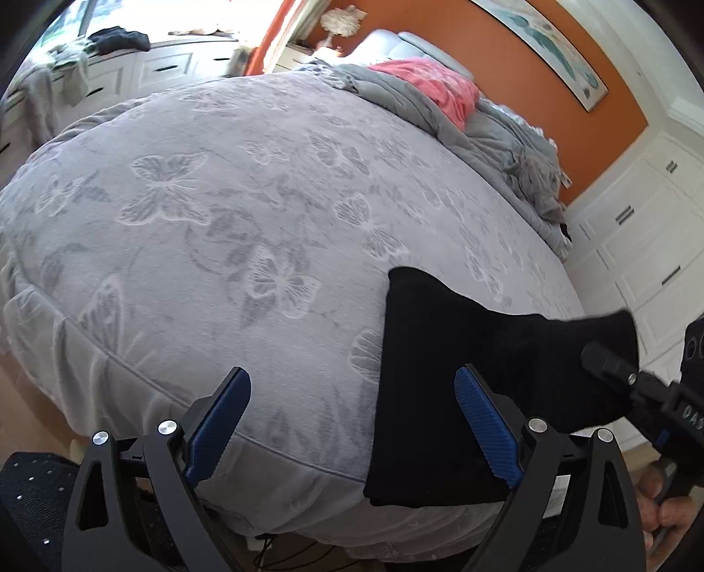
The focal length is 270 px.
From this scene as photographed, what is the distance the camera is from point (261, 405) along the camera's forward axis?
0.173 metres

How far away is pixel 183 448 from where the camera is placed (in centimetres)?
6.0

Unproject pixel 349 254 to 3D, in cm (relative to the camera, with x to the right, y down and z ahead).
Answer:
(-0.5, -4.6, 30.4)

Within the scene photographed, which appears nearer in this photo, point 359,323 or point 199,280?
point 199,280

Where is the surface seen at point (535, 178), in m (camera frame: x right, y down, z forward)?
(1.037, -0.667, 1.196)

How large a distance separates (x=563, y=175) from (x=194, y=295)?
110.13 inches

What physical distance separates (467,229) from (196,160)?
543mm

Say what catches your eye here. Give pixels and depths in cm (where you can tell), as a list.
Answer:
- bunched grey blanket [506,132]: 130.2 cm
- pink cloth [436,84]: 102.6 cm
- black pants [445,374]
- grey bed [220,211]: 24.1 cm
- white dresser [154,71]

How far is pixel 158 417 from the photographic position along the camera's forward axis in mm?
141

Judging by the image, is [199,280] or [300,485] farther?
[199,280]

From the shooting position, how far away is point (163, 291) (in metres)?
0.173

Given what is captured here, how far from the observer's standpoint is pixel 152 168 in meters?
0.218

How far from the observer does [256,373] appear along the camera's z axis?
0.598 ft

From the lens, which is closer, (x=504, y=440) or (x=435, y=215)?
(x=504, y=440)

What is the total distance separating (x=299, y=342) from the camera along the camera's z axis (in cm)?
21.5

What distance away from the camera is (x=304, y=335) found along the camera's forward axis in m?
0.221

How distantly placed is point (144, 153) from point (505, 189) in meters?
1.493

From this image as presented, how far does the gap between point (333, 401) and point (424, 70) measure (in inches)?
63.06
